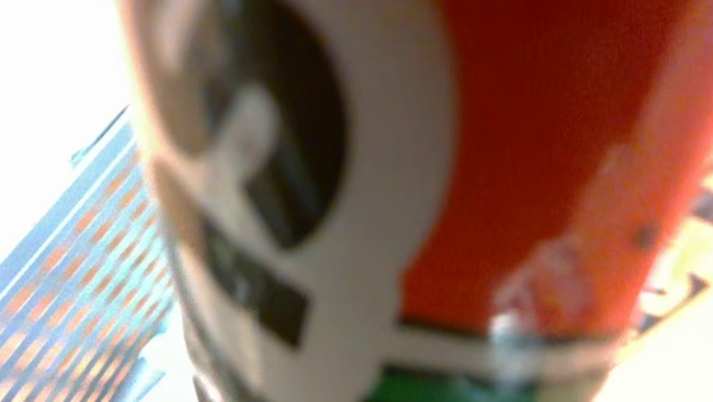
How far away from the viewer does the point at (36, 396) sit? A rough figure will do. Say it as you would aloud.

Thirty-five centimetres

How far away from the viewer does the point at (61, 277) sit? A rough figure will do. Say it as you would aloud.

Thirty-three centimetres

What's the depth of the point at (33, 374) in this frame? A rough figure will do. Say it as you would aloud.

Thirty-four centimetres

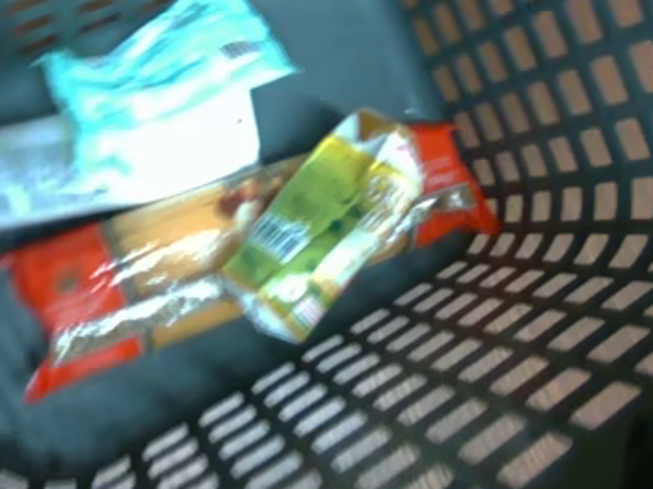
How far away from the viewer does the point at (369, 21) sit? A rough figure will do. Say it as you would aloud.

Forty-two centimetres

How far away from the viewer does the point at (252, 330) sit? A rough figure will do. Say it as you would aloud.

Thirty-nine centimetres

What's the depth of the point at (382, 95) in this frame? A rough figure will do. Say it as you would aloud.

Forty-three centimetres

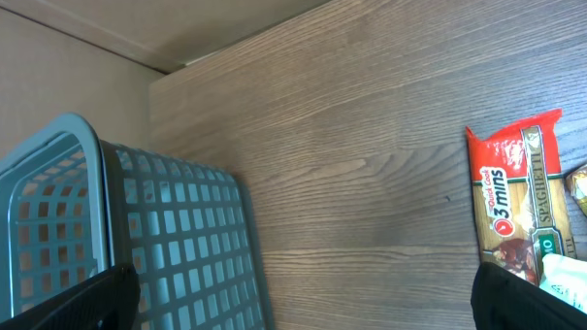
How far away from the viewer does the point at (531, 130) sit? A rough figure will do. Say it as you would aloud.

Thirty-two centimetres

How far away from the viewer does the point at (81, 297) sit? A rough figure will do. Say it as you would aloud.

Seven centimetres

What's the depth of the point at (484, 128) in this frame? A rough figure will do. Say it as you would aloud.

Thirty-seven centimetres

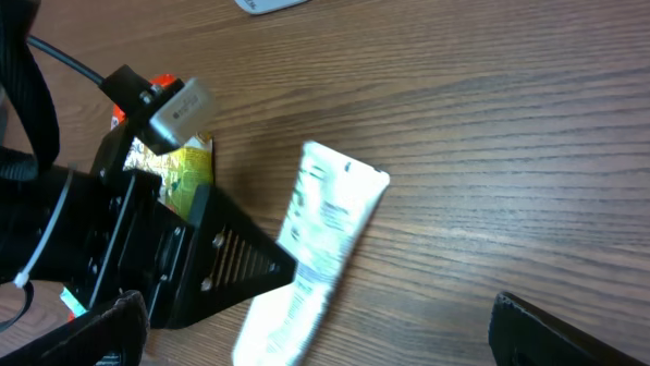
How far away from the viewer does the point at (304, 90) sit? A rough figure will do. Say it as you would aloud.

Thirty-four centimetres

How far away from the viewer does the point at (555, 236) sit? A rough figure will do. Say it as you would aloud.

Twenty-four centimetres

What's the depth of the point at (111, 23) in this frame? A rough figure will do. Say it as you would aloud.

Fifty-one centimetres

